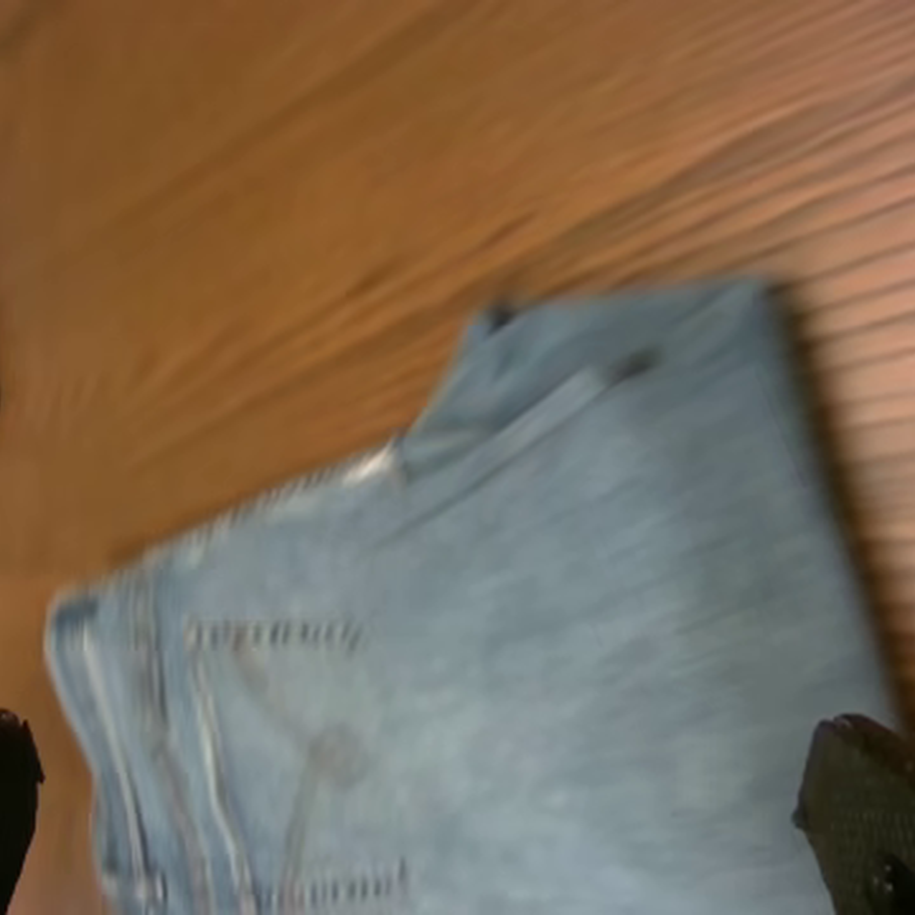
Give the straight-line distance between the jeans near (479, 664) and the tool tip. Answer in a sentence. Measured at the fingertips, my distance to the jeans near (479, 664) is 17.7 cm.
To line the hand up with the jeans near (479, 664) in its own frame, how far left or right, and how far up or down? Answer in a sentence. It's 1.8 cm to the right and 10.2 cm down in the gripper's frame.
